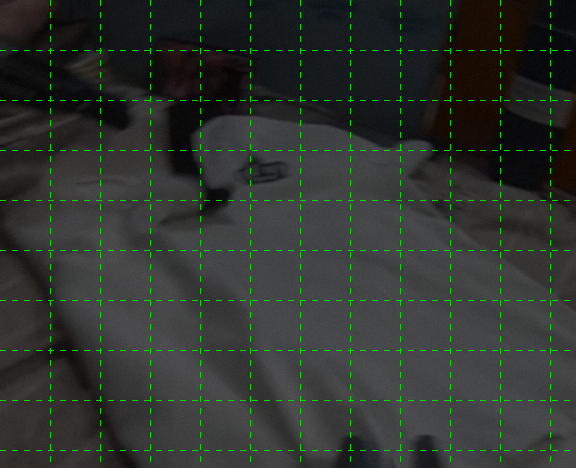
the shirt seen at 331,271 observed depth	301 mm
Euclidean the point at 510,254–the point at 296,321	192 mm
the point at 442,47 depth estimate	581 mm
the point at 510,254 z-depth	368 mm
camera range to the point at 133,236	303 mm
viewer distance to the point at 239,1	619 mm
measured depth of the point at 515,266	355 mm
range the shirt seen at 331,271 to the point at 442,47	393 mm
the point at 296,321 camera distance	256 mm
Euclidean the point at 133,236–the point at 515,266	250 mm
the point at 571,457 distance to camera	192 mm
